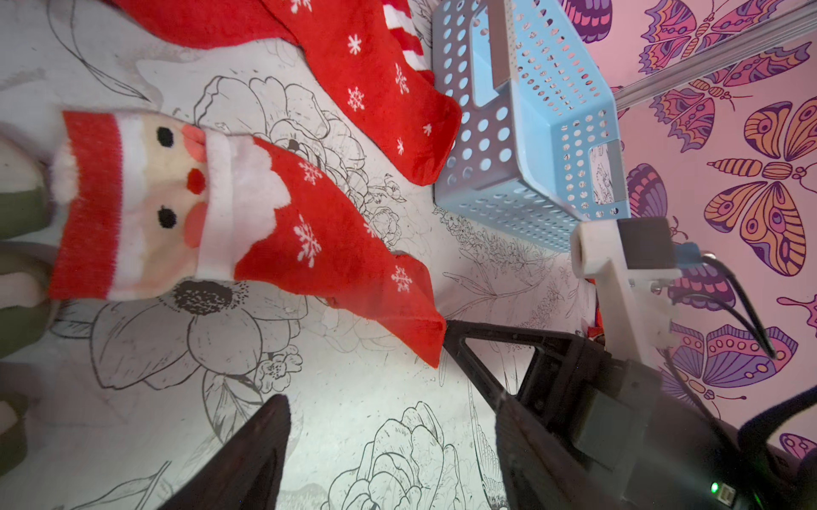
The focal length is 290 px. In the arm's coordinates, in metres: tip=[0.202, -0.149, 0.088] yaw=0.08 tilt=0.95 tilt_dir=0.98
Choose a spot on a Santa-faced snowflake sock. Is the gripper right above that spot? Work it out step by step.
Santa-faced snowflake sock: pixel (188, 200)
Spot straight below the gripper: (296, 376)
Error right in the image ~ -0.059 m
Error up in the image ~ 0.077 m
Image right, in the arm's axes = (cos(yaw), sin(yaw)) = (cos(0.08), sin(0.08)) = (0.997, 0.080)
Image up, in the arm's axes = (-sin(yaw), cos(yaw)) = (-0.080, 0.997)
Move = error right * image right + error up * image up = -0.059 * (0.997, 0.080) + 0.077 * (-0.080, 0.997) = (-0.065, 0.072) m
New position = tip + move = (0.202, -0.149) + (-0.065, 0.072) = (0.137, -0.077) m
Distance to move = sqrt((-0.065)**2 + 0.072**2) = 0.097 m
Lined up (within 0.02 m)? 0.097 >= 0.02, so no
